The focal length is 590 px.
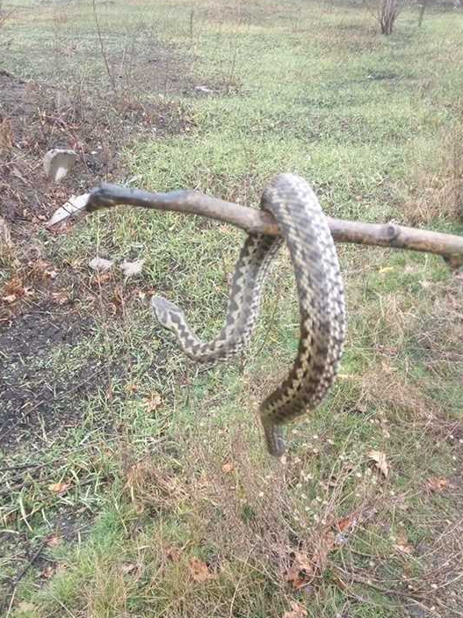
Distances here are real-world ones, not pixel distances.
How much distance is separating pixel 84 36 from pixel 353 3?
13.4 meters

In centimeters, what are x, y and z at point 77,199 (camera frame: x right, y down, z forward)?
(-162, -115, 625)

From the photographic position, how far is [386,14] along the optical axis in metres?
16.7

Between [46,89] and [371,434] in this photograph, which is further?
[46,89]

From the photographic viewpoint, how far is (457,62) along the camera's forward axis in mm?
13393

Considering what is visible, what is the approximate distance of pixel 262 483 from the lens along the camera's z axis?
3.10 meters

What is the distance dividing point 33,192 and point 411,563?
5325mm

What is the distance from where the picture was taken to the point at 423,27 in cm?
1905

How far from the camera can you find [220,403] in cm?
395

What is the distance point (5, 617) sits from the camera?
2785 millimetres

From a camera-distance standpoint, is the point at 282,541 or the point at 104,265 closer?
the point at 282,541

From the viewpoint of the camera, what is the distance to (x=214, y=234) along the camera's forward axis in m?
5.95

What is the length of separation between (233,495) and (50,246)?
3.57 m

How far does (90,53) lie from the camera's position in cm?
1302

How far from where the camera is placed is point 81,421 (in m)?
3.91

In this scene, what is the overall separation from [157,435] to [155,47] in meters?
13.1

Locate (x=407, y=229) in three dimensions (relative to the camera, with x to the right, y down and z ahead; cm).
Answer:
(39, -18, 132)

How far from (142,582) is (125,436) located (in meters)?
0.93

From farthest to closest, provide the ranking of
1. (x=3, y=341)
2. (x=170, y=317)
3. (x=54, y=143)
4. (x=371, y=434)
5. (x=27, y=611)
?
(x=54, y=143) → (x=3, y=341) → (x=371, y=434) → (x=27, y=611) → (x=170, y=317)

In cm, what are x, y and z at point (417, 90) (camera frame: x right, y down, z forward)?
(361, -424, 1142)

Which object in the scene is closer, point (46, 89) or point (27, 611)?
point (27, 611)

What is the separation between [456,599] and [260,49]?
47.9ft

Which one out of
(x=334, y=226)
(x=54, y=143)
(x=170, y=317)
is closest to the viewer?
(x=334, y=226)
